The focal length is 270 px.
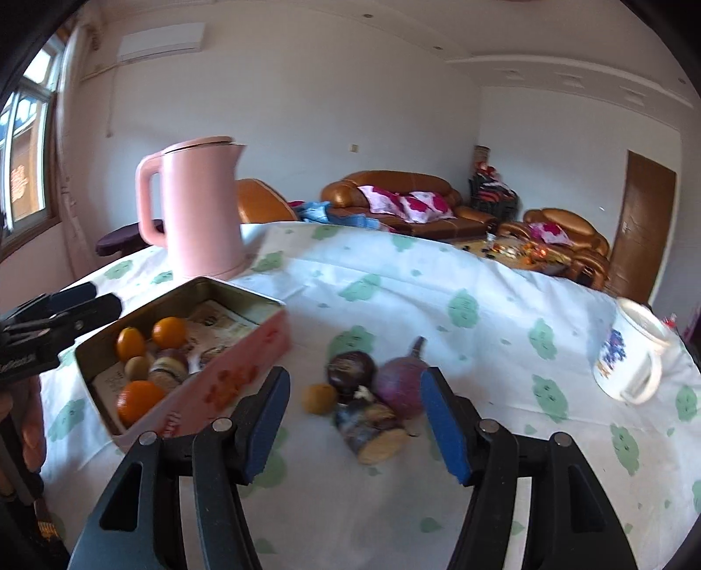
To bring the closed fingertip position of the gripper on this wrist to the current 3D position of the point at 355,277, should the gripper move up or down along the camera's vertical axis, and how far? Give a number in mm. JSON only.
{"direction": "up", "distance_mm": 73}

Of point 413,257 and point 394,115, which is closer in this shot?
point 413,257

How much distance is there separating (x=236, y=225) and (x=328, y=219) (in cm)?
108.2

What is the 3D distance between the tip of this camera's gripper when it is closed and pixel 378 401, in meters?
0.058

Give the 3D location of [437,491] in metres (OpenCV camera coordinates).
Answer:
(0.055, 0.126, 0.140)

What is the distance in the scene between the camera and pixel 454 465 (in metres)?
0.065

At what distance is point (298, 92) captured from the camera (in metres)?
2.020

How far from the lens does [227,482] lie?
48 mm

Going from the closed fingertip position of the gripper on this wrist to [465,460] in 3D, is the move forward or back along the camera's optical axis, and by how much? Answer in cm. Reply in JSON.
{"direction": "back", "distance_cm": 6.9}

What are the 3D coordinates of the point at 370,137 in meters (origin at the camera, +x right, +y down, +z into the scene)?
(0.191, -1.889, 2.686)

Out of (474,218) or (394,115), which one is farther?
(474,218)

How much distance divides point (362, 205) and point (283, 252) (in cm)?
217.0

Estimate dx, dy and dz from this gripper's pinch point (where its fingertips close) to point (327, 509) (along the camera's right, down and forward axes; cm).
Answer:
(-1.7, 9.1, 0.0)

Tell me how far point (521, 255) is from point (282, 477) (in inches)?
79.11

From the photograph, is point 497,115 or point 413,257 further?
point 497,115

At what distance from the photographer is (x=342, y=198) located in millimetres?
2444

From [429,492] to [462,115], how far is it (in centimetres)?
466.3

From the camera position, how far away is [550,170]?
2.833 m

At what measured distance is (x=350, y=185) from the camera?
8.274 feet

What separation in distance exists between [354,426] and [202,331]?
21.8 centimetres

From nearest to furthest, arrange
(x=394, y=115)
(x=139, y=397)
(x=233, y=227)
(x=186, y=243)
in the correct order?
1. (x=139, y=397)
2. (x=186, y=243)
3. (x=233, y=227)
4. (x=394, y=115)

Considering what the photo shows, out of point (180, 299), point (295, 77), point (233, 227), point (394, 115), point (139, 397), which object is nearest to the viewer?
point (139, 397)

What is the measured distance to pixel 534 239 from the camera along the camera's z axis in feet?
8.467

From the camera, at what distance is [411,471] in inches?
6.14

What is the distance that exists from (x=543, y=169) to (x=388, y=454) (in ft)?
14.604

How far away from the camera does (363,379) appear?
0.676 feet

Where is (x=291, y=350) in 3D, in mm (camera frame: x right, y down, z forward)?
(-63, 49, 265)
